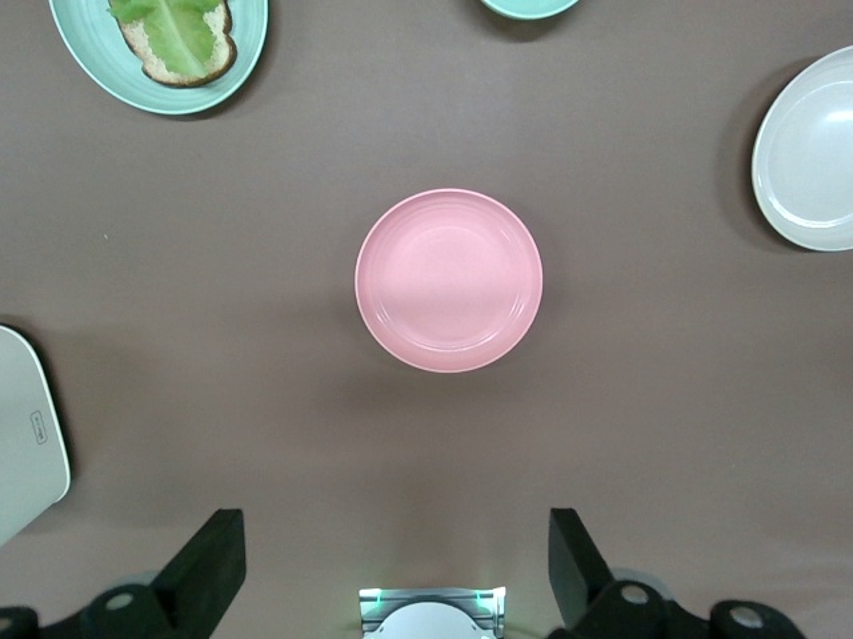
- What's the depth of the blue plate located at (89, 32) in this frame?
- 19.2in
- Test: the pink plate located at (448, 269) width greater than 12in? Answer yes or no.
- no
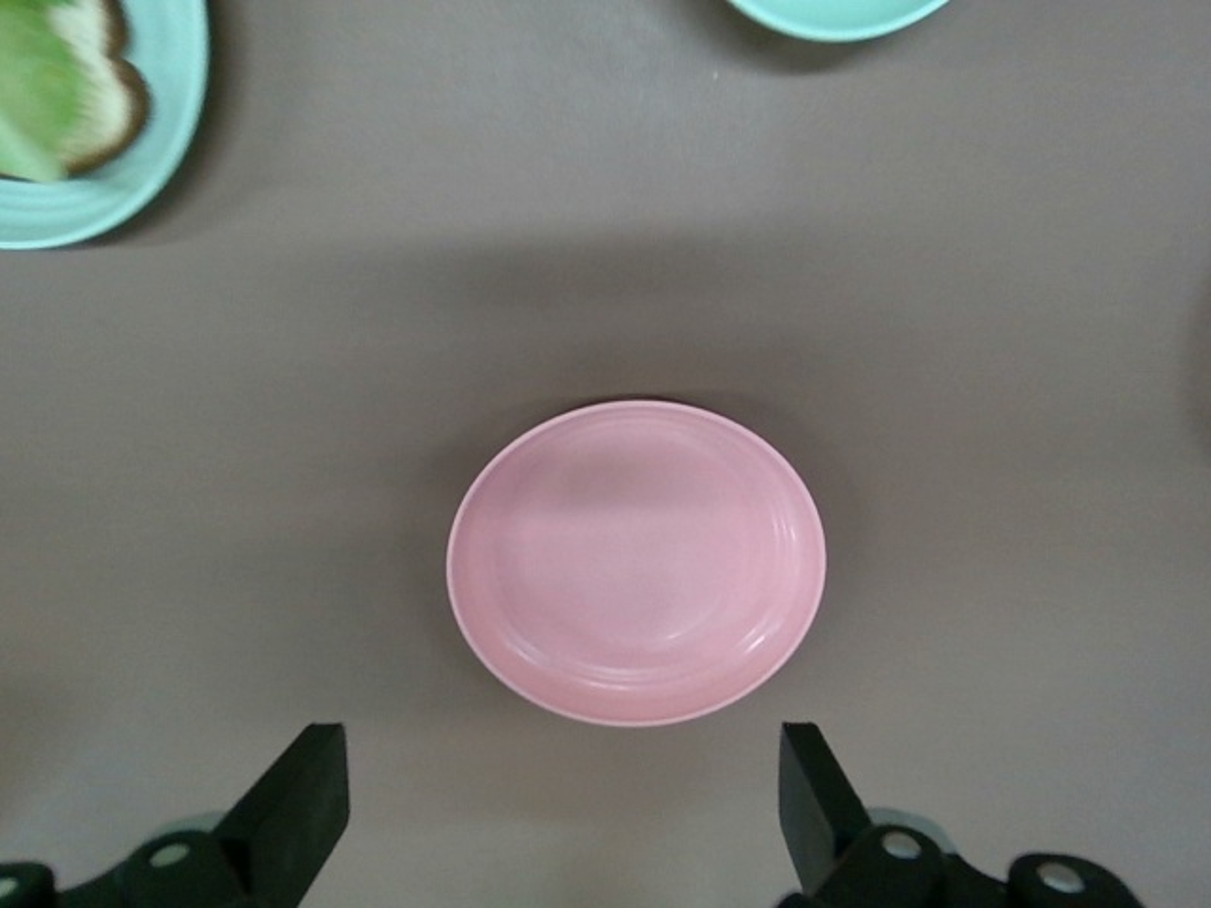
- What's the depth of the blue plate located at (44, 216) in this frame?
- 12.5in
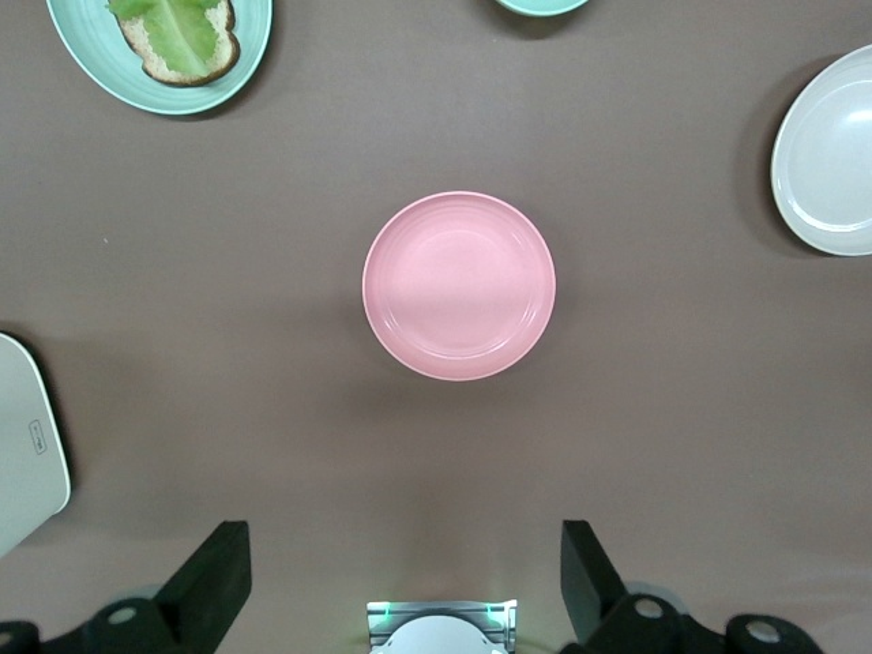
- What's the depth of the blue plate located at (89, 30) in this frame?
- 19.0in
